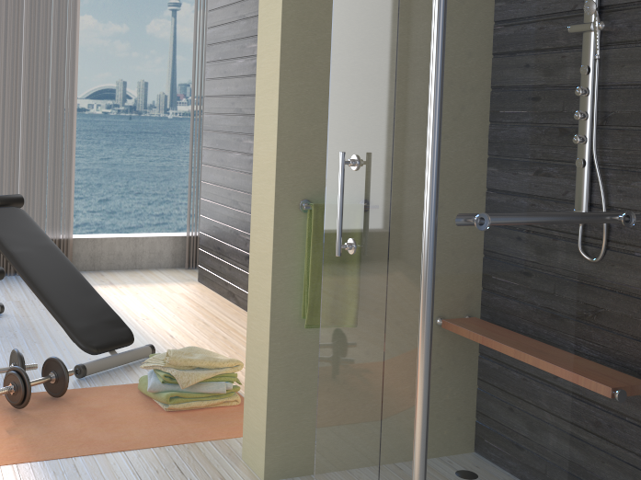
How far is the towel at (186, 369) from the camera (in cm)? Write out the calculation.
Edge pixels: (141, 367), (243, 363)
True size ≈ 45.5 cm
Size in pixels = sqrt((243 - 141)^2 + (367 - 363)^2) = 102 px
Focal length ≈ 820 px
Depth = focal length * true size / size in pixels = 820 * 45.5 / 102 = 365.8 cm
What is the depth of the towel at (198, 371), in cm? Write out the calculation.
Edge pixels: (144, 369), (241, 361)
True size ≈ 43.7 cm
Size in pixels = sqrt((241 - 144)^2 + (369 - 361)^2) = 97 px
Depth = focal length * true size / size in pixels = 820 * 43.7 / 97 = 369.4 cm
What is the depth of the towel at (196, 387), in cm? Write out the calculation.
Edge pixels: (147, 378), (226, 392)
True size ≈ 35.9 cm
Size in pixels = sqrt((226 - 147)^2 + (392 - 378)^2) = 80 px
Depth = focal length * true size / size in pixels = 820 * 35.9 / 80 = 368.0 cm
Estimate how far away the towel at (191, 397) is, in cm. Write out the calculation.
Edge pixels: (138, 383), (237, 392)
True size ≈ 44.3 cm
Size in pixels = sqrt((237 - 138)^2 + (392 - 383)^2) = 99 px
Depth = focal length * true size / size in pixels = 820 * 44.3 / 99 = 366.9 cm
